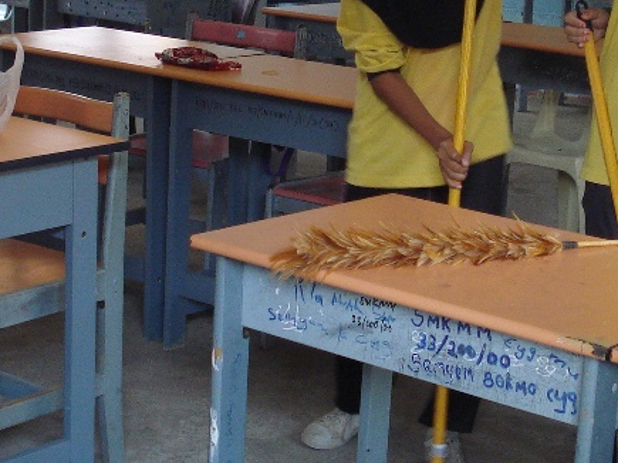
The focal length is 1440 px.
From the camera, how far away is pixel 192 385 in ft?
13.2

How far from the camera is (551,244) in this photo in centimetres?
235

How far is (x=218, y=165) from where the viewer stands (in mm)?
4756

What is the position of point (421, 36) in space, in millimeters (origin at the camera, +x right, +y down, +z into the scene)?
(244, -425, 3123)

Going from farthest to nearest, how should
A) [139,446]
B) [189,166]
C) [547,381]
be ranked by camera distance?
[189,166]
[139,446]
[547,381]

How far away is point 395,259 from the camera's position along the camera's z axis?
2.20m

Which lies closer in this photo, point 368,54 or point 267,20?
point 368,54

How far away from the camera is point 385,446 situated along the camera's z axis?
103 inches

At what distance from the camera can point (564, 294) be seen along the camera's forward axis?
211 centimetres

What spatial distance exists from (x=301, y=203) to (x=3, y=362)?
0.97 meters

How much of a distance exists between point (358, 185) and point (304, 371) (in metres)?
1.00

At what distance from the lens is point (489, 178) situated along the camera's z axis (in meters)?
3.29

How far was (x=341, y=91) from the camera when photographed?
4.00 meters

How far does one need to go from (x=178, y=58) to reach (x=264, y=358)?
950mm

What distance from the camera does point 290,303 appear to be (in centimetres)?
225

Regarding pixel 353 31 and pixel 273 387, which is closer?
pixel 353 31

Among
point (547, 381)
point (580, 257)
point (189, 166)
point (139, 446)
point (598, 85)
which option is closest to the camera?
point (547, 381)

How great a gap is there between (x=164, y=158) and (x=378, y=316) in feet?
8.00

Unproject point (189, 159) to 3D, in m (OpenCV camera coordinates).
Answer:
(-0.36, -0.22, 4.34)

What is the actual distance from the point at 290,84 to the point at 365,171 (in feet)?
2.77

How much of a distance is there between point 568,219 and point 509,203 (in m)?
1.84

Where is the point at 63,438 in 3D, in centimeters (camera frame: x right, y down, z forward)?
(-55, 46, 322)

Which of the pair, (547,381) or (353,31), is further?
(353,31)
